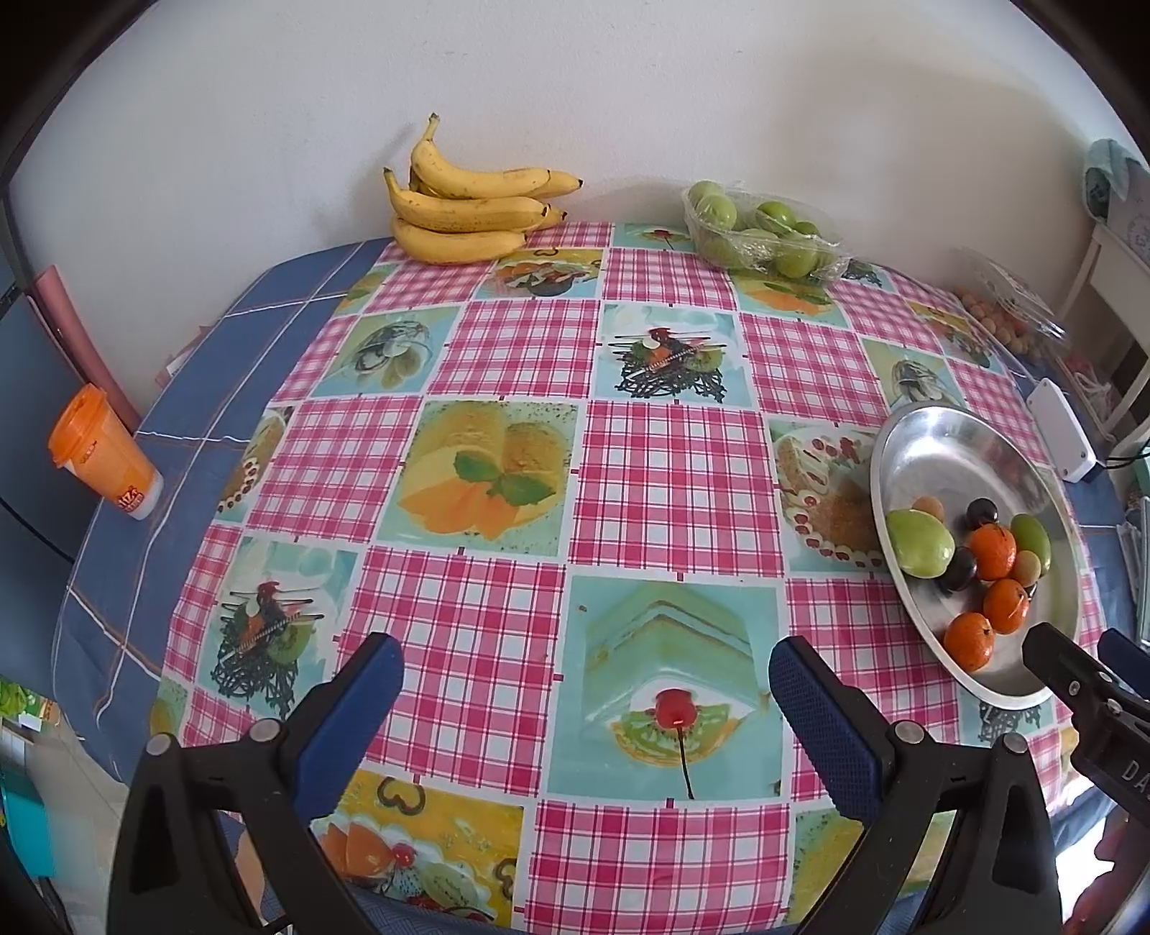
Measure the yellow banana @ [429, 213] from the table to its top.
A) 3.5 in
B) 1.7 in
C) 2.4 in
A) 3.5 in
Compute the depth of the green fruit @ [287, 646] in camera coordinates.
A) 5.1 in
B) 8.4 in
B) 8.4 in
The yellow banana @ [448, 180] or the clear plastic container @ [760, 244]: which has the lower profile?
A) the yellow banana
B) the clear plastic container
B) the clear plastic container
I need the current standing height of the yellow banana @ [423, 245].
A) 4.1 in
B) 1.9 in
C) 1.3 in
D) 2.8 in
B) 1.9 in
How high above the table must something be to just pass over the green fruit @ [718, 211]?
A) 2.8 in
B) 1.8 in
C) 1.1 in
A) 2.8 in
